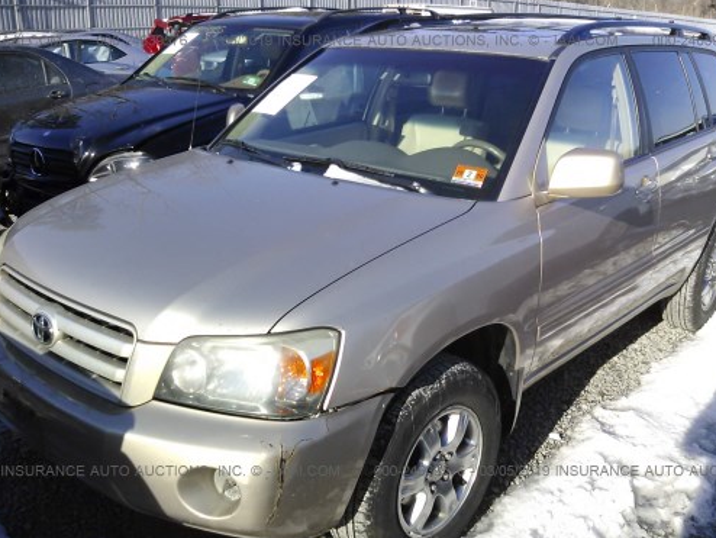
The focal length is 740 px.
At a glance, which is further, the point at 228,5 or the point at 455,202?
the point at 228,5

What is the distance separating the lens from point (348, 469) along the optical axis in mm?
2235

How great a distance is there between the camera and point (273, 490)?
83.2 inches

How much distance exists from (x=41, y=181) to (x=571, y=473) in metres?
4.51

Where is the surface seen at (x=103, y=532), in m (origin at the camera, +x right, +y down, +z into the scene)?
(-0.99, 1.03, 2.86)

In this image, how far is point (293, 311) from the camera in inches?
87.0

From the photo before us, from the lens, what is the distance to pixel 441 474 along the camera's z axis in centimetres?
270

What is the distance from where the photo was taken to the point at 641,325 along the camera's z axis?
5.14 m

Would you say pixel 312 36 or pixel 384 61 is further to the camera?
pixel 312 36

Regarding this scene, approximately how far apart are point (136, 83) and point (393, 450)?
219 inches

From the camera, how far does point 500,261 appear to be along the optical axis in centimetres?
271

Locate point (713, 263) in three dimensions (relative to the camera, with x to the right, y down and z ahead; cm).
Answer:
(239, -4, 497)

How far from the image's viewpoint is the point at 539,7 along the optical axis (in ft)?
105

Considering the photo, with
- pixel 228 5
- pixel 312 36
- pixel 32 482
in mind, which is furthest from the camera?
pixel 228 5

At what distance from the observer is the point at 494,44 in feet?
11.4

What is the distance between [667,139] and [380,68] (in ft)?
5.21

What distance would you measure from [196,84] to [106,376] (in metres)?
4.87

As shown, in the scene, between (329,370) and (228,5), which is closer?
(329,370)

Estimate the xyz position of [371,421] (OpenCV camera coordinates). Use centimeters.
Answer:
(4, 47, 226)

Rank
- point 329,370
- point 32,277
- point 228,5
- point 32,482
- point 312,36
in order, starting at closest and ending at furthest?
point 329,370 < point 32,277 < point 32,482 < point 312,36 < point 228,5

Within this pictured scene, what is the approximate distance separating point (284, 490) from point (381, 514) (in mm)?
454

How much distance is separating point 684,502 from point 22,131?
5.49 metres

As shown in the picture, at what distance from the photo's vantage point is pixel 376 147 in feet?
10.9
